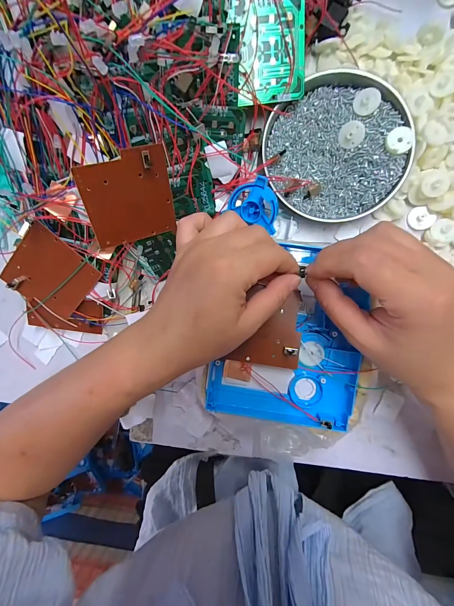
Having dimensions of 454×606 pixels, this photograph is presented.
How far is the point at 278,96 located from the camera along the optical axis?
26.0cm

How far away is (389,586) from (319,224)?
30.0 centimetres

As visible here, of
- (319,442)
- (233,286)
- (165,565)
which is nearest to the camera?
(233,286)

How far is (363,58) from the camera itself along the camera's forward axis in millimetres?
274

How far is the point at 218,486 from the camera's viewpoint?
12.79 inches

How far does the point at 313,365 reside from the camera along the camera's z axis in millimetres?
262

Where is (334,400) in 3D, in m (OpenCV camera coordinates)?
(0.101, 0.092, 0.264)

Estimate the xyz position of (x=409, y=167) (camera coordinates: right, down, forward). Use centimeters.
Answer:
(16.8, -12.5, 25.7)

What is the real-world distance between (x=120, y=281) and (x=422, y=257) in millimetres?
268

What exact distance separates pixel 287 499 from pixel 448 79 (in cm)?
40.8

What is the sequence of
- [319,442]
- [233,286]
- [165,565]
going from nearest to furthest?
[233,286], [165,565], [319,442]

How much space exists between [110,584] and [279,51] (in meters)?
0.450

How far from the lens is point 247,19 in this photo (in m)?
0.236

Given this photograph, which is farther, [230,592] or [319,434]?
[319,434]

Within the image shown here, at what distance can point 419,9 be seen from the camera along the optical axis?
0.269 m

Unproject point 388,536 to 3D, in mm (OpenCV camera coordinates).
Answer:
(183, 265, 317)

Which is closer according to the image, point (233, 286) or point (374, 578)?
point (233, 286)

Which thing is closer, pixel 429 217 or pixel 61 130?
pixel 61 130

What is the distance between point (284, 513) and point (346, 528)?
6.8 centimetres

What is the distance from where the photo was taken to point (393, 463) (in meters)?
0.290

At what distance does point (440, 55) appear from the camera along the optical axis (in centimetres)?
25.8

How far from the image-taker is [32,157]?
22.5 centimetres

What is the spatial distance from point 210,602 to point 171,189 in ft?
1.003
